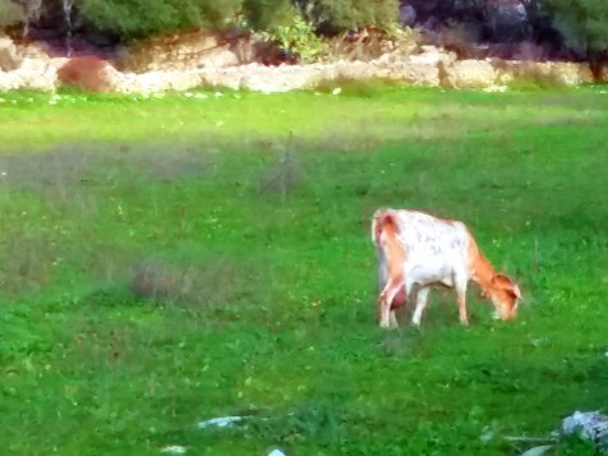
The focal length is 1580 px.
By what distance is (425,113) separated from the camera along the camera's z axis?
3910 cm

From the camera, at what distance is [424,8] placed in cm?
6801

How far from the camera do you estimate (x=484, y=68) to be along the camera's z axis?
166ft

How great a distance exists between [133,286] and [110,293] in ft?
0.85

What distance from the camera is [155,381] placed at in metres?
12.1

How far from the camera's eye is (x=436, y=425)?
34.3ft

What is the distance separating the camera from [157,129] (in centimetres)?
3441

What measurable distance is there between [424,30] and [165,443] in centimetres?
5568

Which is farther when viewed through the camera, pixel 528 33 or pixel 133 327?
pixel 528 33

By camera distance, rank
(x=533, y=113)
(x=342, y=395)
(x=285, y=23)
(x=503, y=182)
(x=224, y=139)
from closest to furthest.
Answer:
(x=342, y=395) < (x=503, y=182) < (x=224, y=139) < (x=533, y=113) < (x=285, y=23)

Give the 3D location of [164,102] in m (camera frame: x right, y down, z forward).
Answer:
(-3.71, -3.32, 41.92)

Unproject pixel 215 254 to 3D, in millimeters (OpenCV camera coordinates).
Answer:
(-1014, 306, 18057)

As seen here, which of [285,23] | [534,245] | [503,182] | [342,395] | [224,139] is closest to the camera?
[342,395]

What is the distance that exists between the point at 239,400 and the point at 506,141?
19.0 metres

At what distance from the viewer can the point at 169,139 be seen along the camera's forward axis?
31951 millimetres

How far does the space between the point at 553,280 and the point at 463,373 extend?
158 inches

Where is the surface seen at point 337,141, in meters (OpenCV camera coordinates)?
(0.66, -1.70, 30.91)

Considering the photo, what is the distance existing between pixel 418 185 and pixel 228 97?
2070cm

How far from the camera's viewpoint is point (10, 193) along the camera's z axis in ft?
77.2

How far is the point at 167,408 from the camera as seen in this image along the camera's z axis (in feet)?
37.1

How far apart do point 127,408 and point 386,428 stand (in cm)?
199

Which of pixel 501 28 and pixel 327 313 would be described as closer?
pixel 327 313

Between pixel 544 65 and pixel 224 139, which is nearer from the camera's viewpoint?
pixel 224 139
